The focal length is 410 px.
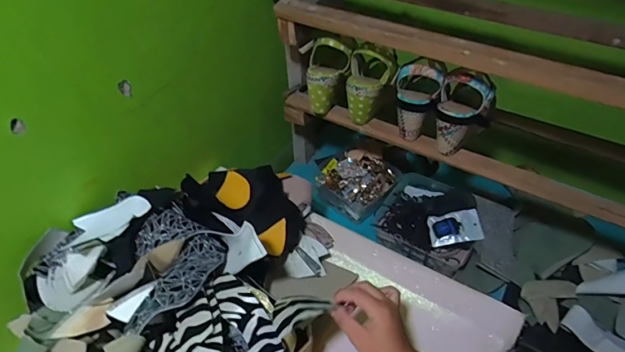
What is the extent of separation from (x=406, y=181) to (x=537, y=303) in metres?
0.36

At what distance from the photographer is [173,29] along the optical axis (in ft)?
2.10

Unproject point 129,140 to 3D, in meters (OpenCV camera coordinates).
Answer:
(-0.285, -0.055, 0.648)

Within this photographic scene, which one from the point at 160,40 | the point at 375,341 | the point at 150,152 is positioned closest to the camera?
the point at 375,341

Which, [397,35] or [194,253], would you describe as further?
[397,35]

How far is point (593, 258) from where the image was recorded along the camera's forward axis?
797 millimetres

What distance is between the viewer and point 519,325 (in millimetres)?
630

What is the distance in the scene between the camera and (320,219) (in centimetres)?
76.1

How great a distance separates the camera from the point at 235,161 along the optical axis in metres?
0.92

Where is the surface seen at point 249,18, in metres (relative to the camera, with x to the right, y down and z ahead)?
(-0.119, -0.298, 0.785)

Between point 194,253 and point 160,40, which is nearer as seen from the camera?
point 194,253

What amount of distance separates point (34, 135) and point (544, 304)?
85.6cm

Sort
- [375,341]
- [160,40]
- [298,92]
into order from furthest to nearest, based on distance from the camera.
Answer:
1. [298,92]
2. [160,40]
3. [375,341]

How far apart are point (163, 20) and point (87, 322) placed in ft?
1.40

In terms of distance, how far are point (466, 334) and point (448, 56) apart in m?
0.42

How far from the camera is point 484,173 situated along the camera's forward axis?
710mm

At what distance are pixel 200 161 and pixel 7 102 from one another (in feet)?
1.21

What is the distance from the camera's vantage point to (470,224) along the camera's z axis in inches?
32.45

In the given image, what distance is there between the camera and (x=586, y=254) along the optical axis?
31.59 inches

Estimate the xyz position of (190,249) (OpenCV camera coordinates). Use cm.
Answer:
(-16.6, 10.0, 56.7)

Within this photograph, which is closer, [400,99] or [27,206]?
[27,206]

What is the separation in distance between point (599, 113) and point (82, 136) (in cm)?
79.0

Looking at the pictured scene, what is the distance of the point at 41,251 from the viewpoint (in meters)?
0.58
